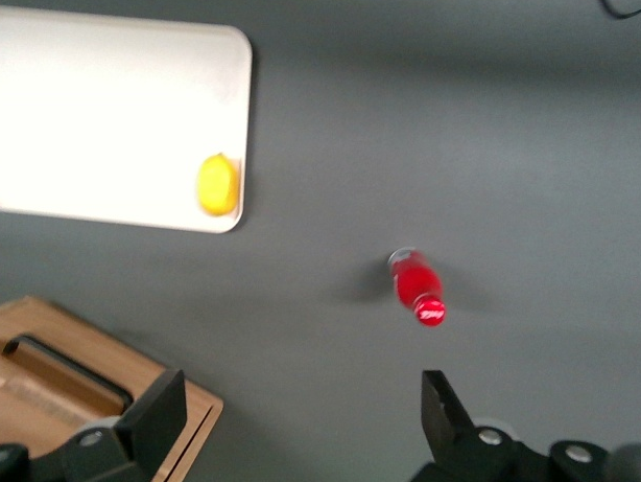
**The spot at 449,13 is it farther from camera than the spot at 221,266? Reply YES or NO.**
NO

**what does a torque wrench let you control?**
How tightly a fastener is turned

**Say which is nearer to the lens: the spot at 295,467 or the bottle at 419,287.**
The bottle at 419,287

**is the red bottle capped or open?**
Looks capped

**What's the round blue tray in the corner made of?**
The tray is white and rectangular, material unclear

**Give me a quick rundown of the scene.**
A grey surface seen from above, with a white tray holding a yellow lemon-like item at upper left and a red bottle near the middle. A wooden item with a dark handle sits at lower left. Black gripper parts poke in along the bottom edge.

